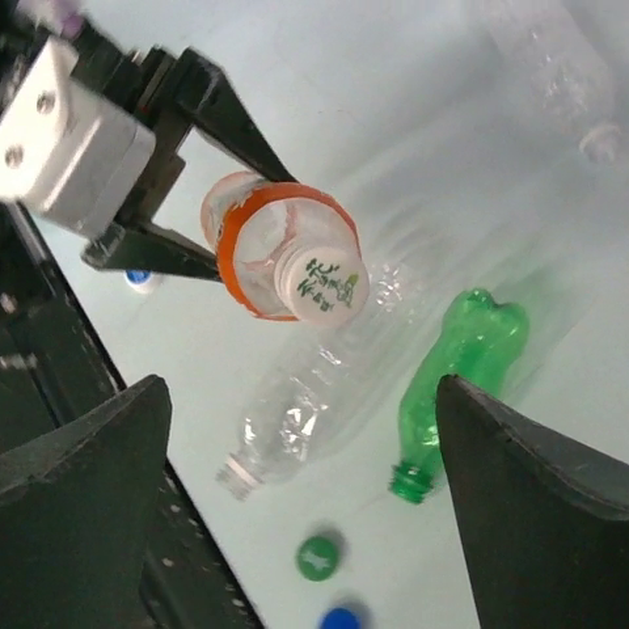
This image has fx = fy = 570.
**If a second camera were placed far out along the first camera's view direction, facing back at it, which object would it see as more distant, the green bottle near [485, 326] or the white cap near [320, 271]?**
the white cap

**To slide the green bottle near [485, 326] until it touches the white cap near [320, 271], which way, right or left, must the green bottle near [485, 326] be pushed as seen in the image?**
left

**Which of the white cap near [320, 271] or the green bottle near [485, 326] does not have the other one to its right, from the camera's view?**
the green bottle

